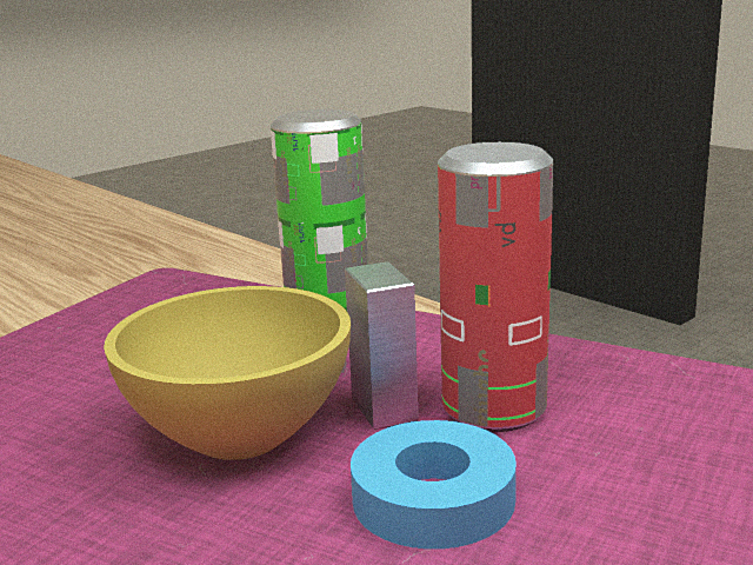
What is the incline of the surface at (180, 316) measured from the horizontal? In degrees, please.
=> 80 degrees
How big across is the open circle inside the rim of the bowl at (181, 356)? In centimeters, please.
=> 10.5 cm
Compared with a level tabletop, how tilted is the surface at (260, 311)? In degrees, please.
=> 76 degrees
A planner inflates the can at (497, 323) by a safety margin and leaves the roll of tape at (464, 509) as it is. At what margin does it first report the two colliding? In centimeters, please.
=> 2.4 cm
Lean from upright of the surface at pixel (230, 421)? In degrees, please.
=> 24 degrees
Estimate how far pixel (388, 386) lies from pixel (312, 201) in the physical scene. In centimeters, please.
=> 13.0 cm
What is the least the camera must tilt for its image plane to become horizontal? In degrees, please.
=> 70 degrees
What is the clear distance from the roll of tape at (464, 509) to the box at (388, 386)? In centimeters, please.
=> 3.1 cm
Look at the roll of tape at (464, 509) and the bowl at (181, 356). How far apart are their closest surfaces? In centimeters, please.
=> 2.8 cm
